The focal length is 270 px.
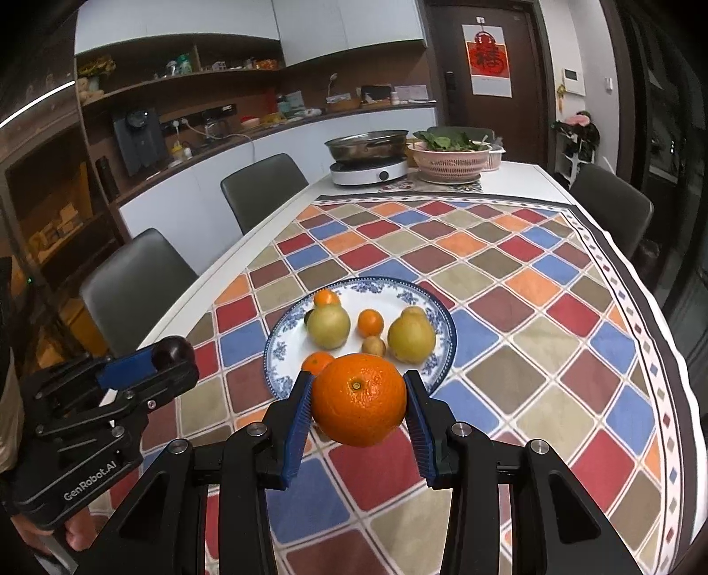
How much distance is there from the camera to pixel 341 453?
0.714ft

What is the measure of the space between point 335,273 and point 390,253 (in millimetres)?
99

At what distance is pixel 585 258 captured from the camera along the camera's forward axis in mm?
359

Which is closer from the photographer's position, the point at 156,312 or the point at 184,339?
the point at 184,339

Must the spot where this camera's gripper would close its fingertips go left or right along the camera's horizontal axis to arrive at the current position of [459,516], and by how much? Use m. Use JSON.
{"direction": "right", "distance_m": 0.021}

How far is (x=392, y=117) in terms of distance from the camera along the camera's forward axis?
1.552 m

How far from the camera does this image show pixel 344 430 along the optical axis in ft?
0.308

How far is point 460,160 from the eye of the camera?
0.597 metres

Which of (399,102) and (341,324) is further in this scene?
(399,102)

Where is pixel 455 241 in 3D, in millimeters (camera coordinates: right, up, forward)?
(170, 111, 449)

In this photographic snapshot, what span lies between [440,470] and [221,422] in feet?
0.900

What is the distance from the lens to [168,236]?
33.81 inches

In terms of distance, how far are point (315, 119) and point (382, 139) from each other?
1447 millimetres

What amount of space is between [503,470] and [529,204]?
680mm

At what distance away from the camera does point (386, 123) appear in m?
1.591

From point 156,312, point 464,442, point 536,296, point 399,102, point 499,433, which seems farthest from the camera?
point 399,102

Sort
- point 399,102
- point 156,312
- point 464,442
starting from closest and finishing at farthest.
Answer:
point 464,442
point 156,312
point 399,102

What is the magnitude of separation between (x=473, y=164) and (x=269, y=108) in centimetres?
202.1

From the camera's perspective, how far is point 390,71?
149.2 centimetres

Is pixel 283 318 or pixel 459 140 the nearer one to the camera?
pixel 283 318

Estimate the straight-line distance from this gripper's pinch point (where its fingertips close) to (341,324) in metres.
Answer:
0.163

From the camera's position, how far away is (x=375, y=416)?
93 millimetres

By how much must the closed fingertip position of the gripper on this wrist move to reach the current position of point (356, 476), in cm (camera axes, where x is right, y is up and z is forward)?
(-0.3, -10.9, 7.0)

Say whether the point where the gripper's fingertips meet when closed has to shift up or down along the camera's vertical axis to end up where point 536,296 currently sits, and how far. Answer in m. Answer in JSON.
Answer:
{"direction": "up", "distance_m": 0.048}

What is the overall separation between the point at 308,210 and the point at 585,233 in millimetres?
677

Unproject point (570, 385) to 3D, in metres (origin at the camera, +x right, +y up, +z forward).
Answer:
(0.222, -0.085, 0.212)

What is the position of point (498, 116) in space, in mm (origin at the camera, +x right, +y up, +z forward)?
(1137, 1529, 1612)
